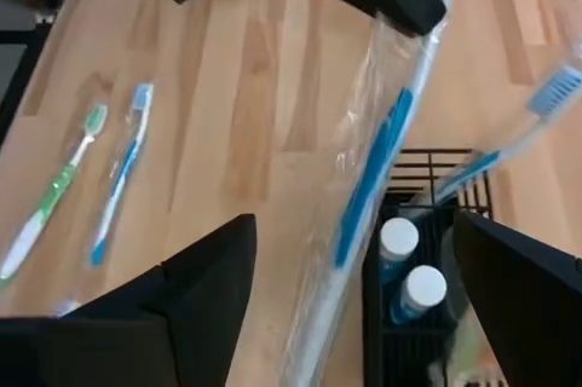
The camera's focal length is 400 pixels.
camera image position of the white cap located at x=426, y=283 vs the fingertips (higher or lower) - Lower.
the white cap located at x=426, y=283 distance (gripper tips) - 0.136 m.
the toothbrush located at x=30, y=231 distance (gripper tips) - 0.364 m.
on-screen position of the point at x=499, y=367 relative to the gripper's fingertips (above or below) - Below.
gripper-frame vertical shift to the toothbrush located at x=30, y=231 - Down: 0.122 m.
